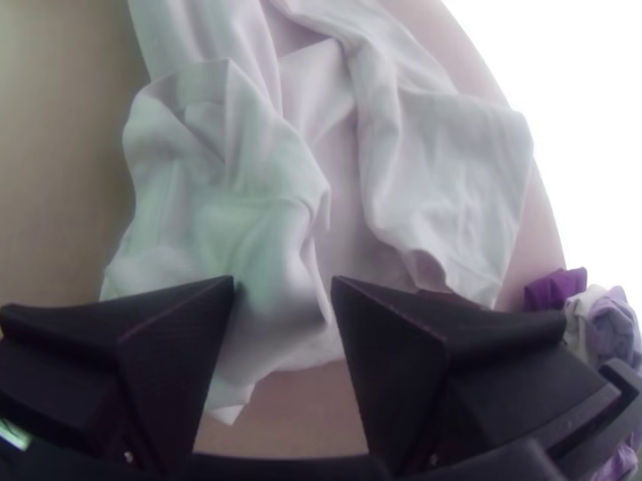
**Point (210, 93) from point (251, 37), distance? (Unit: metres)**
About 0.054 metres apart.

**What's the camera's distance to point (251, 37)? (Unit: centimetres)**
I'd estimate 14.2 centimetres.

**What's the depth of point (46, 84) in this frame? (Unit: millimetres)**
Close to 135 millimetres.

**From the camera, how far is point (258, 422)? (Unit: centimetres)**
It's 17.3 centimetres away.

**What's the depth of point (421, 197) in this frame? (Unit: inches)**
8.1 inches.

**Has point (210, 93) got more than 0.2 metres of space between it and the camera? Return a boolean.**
False

